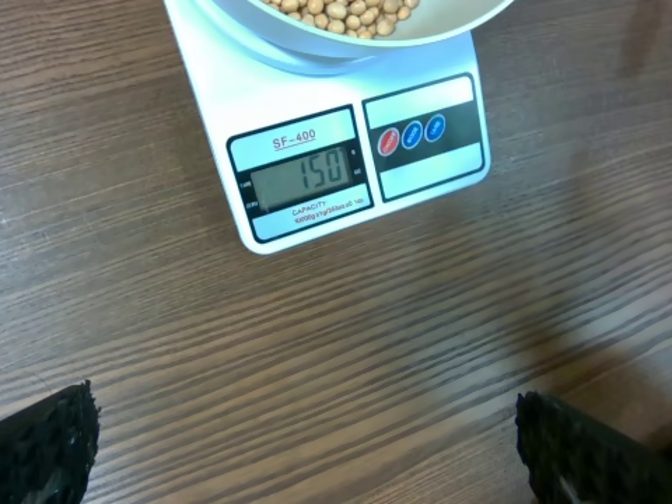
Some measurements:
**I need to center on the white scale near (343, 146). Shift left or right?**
right

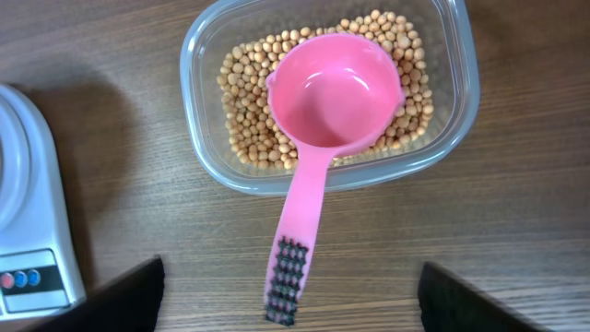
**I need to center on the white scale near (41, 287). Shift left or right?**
left

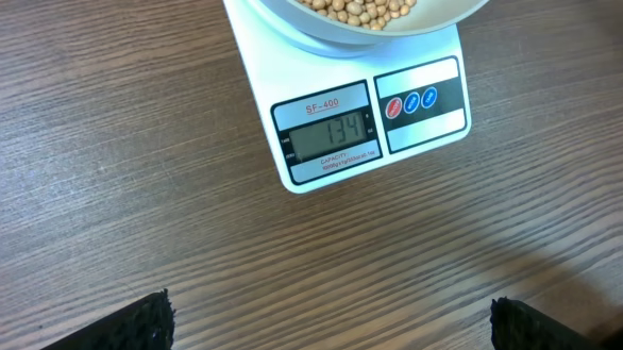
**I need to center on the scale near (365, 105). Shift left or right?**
right

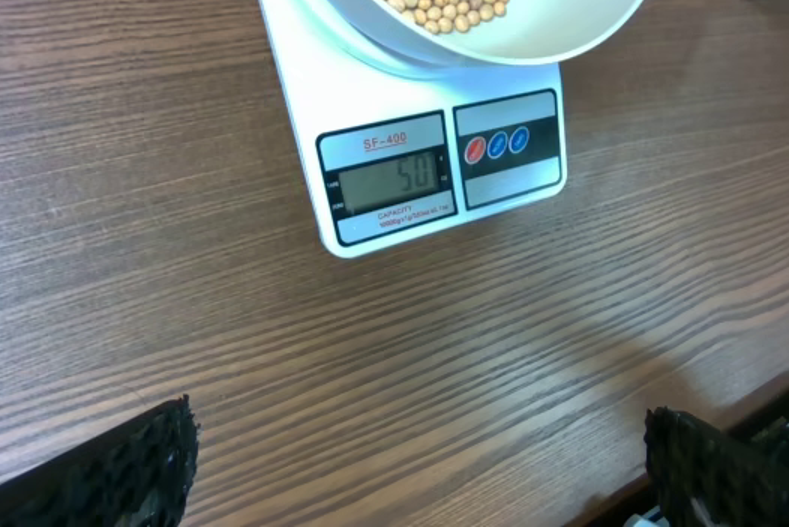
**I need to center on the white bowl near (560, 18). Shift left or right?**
right

